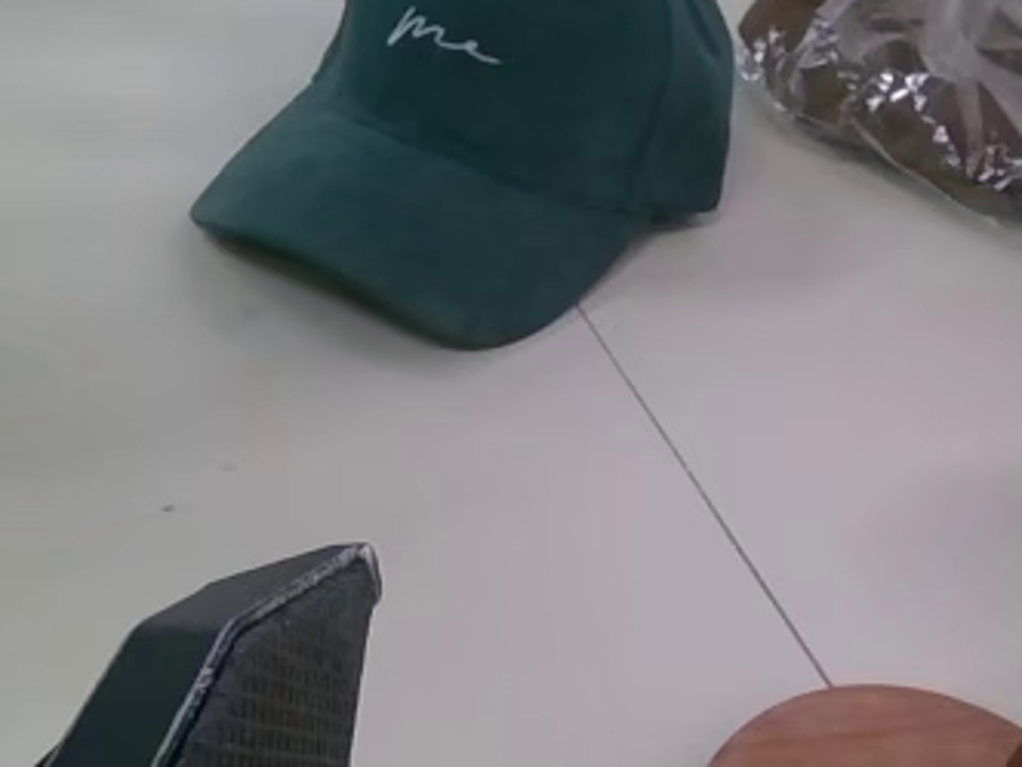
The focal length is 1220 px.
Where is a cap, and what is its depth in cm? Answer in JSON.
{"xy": [518, 103], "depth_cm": 48.7}
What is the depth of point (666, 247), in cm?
55.0
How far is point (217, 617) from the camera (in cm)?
7.8
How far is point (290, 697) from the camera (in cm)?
8.2
